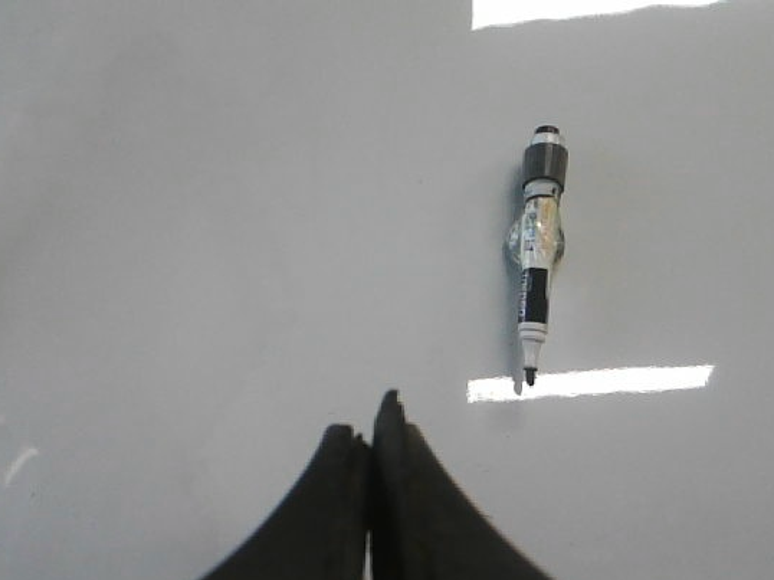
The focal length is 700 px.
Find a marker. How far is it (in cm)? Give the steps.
Position in the image: (535, 236)
Opposite edges: (529, 383), (541, 127)
Apparent span = sqrt((541 - 529)^2 + (383 - 127)^2) = 256 px
Real span ≈ 13.5 cm
Distance from the camera = focal length * real span / apparent span = 700 * 13.5 / 256 = 36.9 cm
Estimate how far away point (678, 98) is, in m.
0.391
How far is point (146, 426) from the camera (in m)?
0.378
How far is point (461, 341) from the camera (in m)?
0.373
